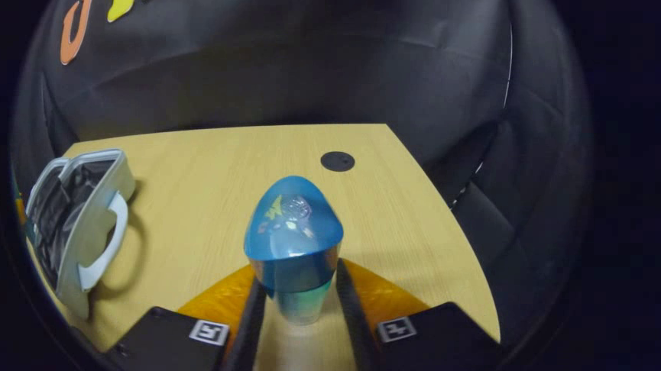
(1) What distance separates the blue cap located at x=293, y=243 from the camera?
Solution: 3.4 inches
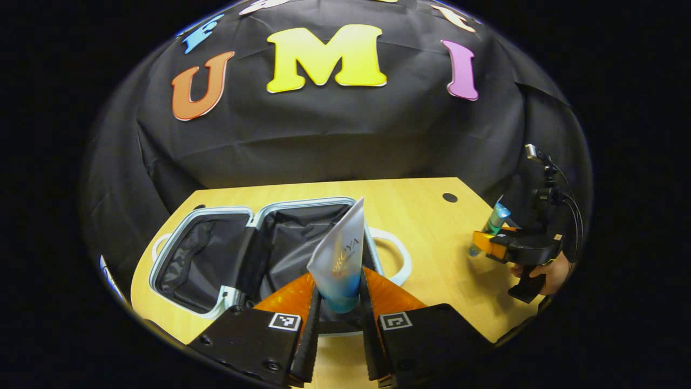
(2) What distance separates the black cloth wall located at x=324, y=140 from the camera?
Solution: 18.9 inches
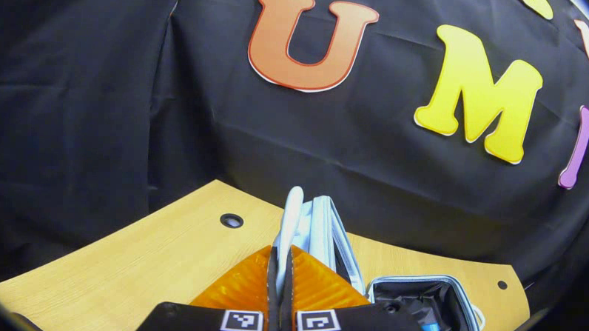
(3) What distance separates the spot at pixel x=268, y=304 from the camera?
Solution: 3.1 inches
